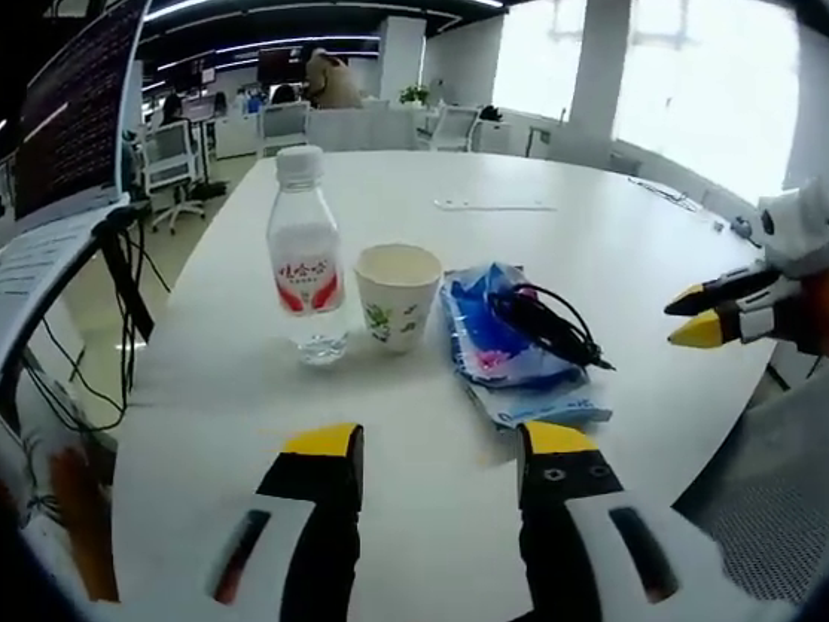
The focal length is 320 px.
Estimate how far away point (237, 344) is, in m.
0.26
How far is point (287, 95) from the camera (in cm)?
226.5
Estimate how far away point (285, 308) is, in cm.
21.6
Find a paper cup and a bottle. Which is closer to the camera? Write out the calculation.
Paper cup: pixel (390, 273), depth ≈ 27.2 cm
Bottle: pixel (301, 232), depth ≈ 18.8 cm
Compare the depths: 18.8 < 27.2
Closer to the camera: bottle
